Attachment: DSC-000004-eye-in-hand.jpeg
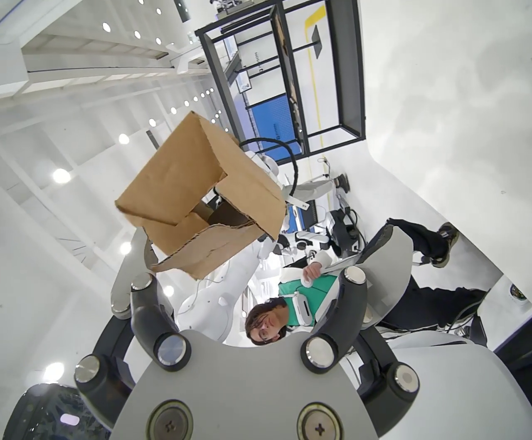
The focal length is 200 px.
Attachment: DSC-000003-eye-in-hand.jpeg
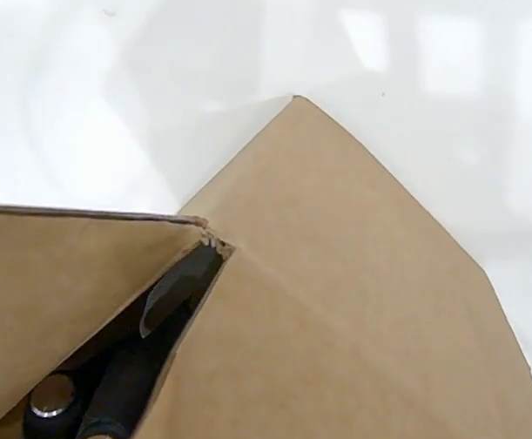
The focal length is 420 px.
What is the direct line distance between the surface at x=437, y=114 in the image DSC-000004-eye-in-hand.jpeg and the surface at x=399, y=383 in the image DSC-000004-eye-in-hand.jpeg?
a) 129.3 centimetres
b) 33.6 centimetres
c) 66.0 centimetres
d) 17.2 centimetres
b
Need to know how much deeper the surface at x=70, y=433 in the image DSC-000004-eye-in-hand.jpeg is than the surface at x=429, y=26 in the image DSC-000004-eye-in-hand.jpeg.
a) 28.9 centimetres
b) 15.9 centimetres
b
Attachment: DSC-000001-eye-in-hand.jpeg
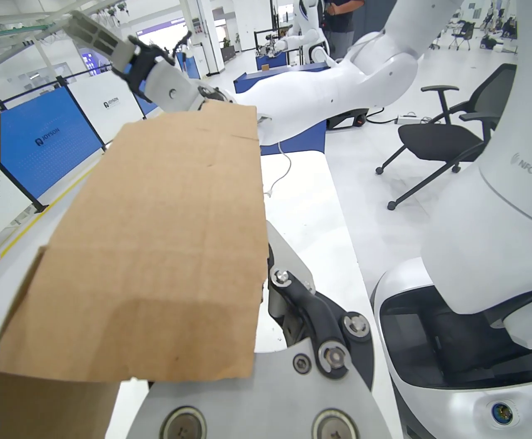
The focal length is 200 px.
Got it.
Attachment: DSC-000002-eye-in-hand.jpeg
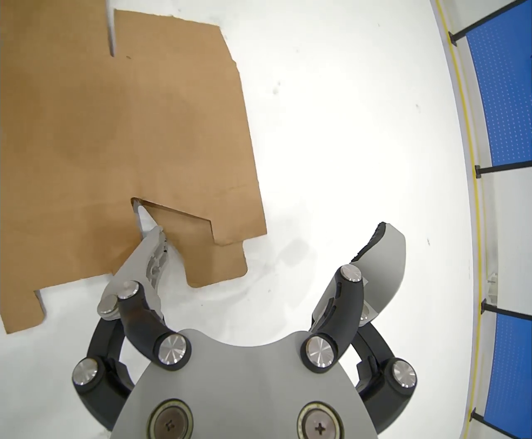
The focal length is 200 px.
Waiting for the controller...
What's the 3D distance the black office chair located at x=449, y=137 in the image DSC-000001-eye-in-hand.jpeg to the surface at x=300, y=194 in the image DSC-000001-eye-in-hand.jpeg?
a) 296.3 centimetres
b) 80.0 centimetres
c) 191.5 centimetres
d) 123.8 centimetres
d
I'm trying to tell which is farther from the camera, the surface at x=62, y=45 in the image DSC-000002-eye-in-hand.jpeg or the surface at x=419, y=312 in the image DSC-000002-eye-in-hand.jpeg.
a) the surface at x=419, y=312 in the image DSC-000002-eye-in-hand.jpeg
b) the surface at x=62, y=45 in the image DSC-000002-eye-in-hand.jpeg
a
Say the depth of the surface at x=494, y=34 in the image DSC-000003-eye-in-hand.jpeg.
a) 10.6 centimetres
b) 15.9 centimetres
a
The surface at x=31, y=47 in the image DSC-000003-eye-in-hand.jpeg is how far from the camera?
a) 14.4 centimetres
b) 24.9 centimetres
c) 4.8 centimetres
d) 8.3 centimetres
a
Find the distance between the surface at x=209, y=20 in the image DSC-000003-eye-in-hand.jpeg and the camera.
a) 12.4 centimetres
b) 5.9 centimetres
a
